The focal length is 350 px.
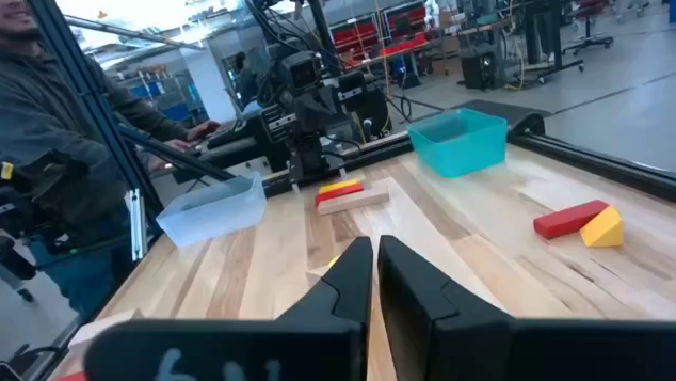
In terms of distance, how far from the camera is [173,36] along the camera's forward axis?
334.6cm

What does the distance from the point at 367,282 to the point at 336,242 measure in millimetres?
409

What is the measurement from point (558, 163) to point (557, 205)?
0.405 ft

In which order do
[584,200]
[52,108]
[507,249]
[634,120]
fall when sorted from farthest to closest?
[634,120] > [52,108] > [584,200] > [507,249]

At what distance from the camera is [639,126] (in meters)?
2.422

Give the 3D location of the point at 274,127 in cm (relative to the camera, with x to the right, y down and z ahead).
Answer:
(-10.0, -10.0, 55.2)

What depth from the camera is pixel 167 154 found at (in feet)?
2.415

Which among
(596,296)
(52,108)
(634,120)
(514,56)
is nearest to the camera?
(596,296)

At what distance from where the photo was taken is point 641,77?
10.494 ft

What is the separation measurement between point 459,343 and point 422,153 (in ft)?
2.040

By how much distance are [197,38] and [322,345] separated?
3906 mm

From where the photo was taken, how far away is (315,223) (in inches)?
21.75

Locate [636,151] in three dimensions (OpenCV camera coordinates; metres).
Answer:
(1.872, -0.248, 2.135)

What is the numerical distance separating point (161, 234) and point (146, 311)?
30.1 centimetres

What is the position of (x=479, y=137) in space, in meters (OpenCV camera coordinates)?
(0.225, -0.085, 0.548)

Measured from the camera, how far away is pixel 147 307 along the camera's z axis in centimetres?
46.5

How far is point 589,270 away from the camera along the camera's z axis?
1.018ft

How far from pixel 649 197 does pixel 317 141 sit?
540 millimetres

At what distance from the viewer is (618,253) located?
31.8 centimetres

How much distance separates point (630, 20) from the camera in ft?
13.571

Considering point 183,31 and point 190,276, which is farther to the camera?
point 183,31

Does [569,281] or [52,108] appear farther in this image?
[52,108]

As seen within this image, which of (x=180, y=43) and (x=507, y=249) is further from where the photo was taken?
(x=180, y=43)
